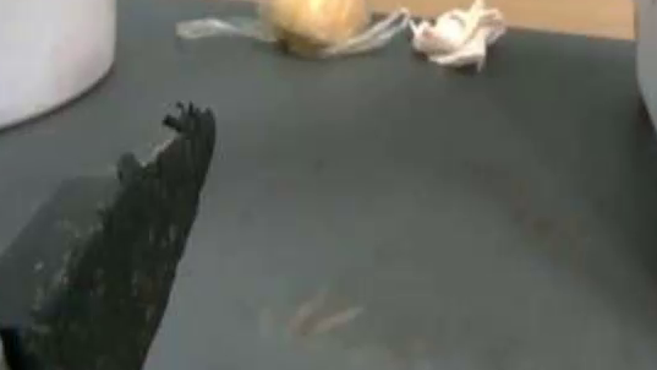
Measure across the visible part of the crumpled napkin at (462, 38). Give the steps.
Real span ≈ 7.5 cm
Opposite edges: (422, 54), (504, 22)
Span in pixels = √((504 - 422)² + (54 - 22)²) = 88 px
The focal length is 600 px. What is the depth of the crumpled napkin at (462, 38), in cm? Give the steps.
Distance = focal length × real span / span in pixels = 600 × 7.5 / 88 = 51.1 cm
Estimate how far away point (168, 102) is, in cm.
41.7
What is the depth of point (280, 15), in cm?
47.8
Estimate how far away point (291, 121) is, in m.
0.400
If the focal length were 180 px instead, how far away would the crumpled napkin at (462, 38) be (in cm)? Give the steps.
Distance = focal length × real span / span in pixels = 180 × 7.5 / 88 = 15.3 cm
